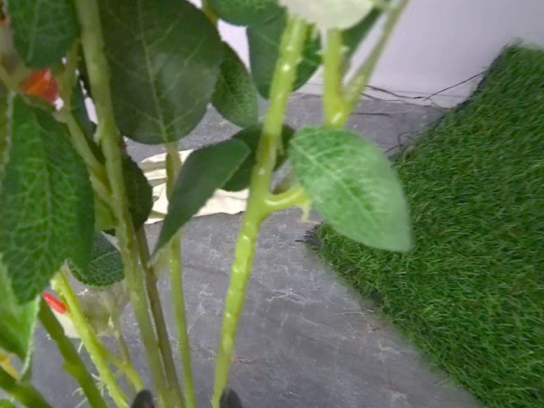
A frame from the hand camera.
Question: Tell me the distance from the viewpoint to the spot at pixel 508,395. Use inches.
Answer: ~13.6 in

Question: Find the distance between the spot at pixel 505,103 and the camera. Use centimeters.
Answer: ~46.6 cm

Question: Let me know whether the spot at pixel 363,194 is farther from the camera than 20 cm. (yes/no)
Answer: no

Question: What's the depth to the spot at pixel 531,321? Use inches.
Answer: ~14.3 in

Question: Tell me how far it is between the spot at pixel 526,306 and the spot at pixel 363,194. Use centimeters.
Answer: ~33.6 cm

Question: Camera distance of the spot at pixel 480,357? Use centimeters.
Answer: ~36.3 cm

